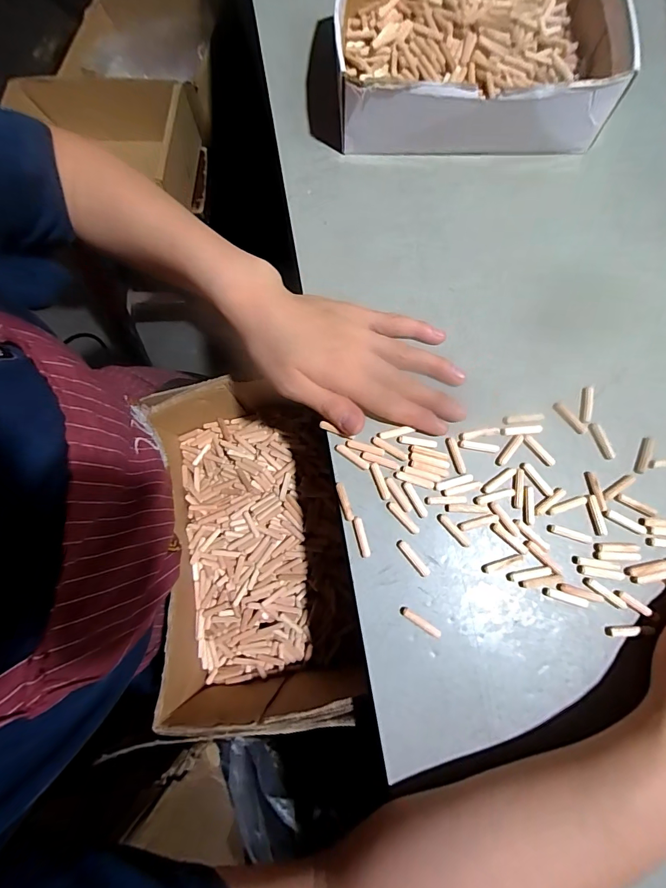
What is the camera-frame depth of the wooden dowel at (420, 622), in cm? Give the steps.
Opposite edges: (400, 608), (440, 637)
True span parallel to the image plane ≈ 3.5 cm
Span in the image = sqrt((440 - 400)^2 + (637 - 608)^2) = 49 px
Focal length ≈ 400 px
Distance from the camera = focal length * true span / span in the image = 400 * 3.5 / 49 = 28.6 cm
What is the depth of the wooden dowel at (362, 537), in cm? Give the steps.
Opposite edges: (355, 516), (367, 558)
True span parallel to the image plane ≈ 3.2 cm
Span in the image = sqrt((367 - 355)^2 + (558 - 516)^2) = 44 px
Distance from the camera = focal length * true span / span in the image = 400 * 3.2 / 44 = 29.1 cm
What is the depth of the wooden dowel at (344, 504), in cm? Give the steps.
Opposite edges: (337, 483), (351, 521)
True span parallel to the image plane ≈ 3.1 cm
Span in the image = sqrt((351 - 337)^2 + (521 - 483)^2) = 40 px
Distance from the camera = focal length * true span / span in the image = 400 * 3.1 / 40 = 31.0 cm
